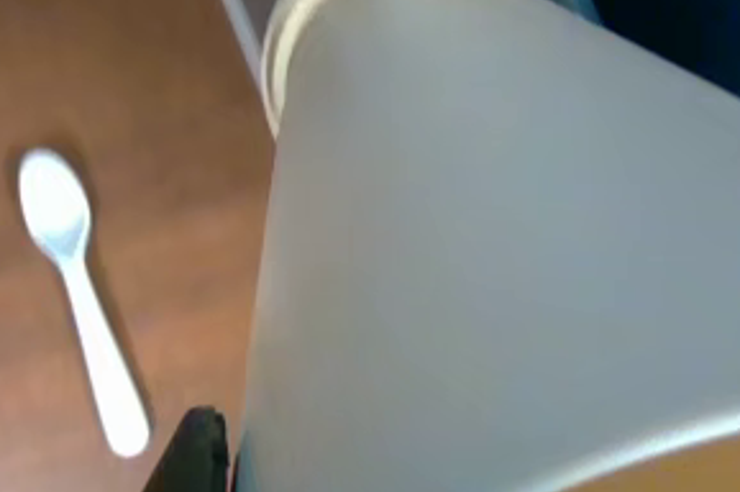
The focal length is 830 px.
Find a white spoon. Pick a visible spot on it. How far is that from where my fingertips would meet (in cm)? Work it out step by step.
Where the fingertips would meet: at (239, 450), depth ≈ 9.5 cm
White spoon: at (55, 206), depth ≈ 43.0 cm
Ahead = object depth - fingertip depth = 43.0 - 9.5 = 33.5 cm
Right of the fingertips ≈ -9.9 cm
Down from the fingertips ≈ -0.8 cm
Total distance = √(ahead² + right² + down²) = √(33.5² + (-9.9)² + (-0.8)²) = 34.9 cm
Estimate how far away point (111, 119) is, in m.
0.438
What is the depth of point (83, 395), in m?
0.439
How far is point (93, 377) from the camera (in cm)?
43.3
